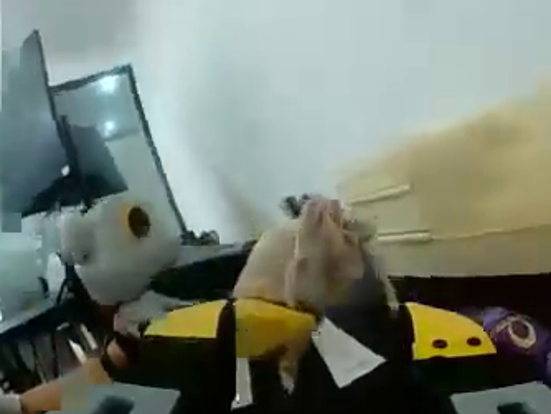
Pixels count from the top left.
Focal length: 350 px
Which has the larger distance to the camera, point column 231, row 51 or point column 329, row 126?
It's point column 231, row 51.

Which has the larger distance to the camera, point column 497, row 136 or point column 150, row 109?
It's point column 150, row 109.

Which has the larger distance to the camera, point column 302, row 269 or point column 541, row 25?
It's point column 541, row 25.

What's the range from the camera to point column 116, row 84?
I'd say 255.9 cm.

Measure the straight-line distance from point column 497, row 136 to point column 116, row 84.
approx 284.1 cm

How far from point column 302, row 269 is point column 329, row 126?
Looks like 65.9 cm.

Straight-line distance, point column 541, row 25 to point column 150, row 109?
Looks like 247.1 cm.

